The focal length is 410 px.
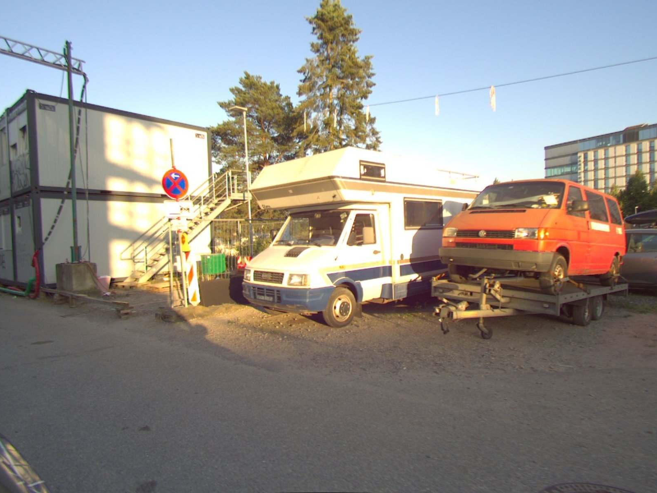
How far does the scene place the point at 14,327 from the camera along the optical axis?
8.01 metres

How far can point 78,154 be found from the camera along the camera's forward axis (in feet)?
41.5

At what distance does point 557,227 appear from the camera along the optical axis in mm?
5921

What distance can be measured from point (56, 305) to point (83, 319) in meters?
2.85

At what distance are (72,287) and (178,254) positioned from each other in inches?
186

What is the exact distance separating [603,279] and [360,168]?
17.8ft

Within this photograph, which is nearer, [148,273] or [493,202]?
[493,202]

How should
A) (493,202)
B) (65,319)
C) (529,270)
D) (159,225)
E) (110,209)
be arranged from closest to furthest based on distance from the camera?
(529,270) → (493,202) → (65,319) → (110,209) → (159,225)

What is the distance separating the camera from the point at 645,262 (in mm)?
9263

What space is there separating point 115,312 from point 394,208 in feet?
21.9

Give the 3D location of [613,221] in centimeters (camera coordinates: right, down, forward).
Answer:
(550, -47, 792)

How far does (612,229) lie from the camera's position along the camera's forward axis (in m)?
7.75

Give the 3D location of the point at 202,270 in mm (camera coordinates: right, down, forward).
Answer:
(-4725, 888, 15342)

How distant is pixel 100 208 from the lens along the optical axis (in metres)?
13.2

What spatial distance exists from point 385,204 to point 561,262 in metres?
3.01

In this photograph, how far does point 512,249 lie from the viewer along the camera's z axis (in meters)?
6.06

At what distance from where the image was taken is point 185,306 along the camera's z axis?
379 inches

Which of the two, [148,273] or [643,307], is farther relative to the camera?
[148,273]

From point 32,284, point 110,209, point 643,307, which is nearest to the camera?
point 643,307

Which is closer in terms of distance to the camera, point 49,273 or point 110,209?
point 49,273

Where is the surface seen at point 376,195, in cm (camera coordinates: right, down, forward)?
(85, -86, 714)

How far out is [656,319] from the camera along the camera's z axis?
7309 mm

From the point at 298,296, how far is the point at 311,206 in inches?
75.1
